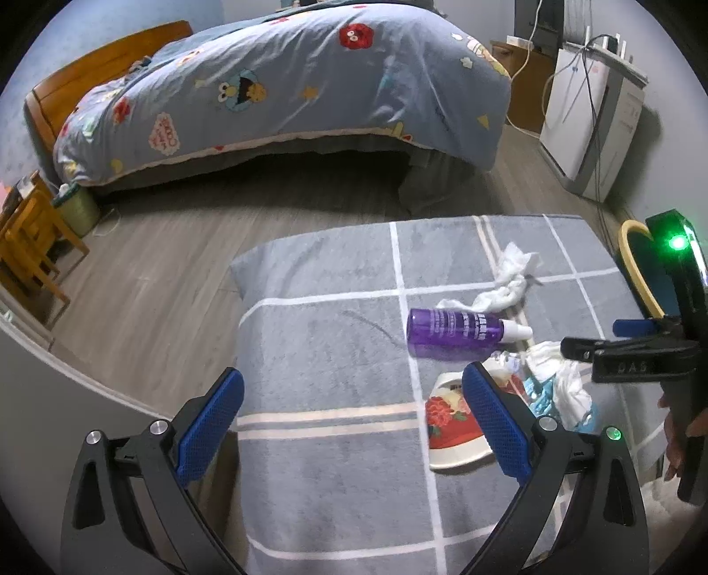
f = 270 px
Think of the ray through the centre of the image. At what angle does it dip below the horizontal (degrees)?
55°

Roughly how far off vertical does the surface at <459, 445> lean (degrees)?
77°

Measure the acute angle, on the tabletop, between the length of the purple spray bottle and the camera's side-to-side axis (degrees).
5°

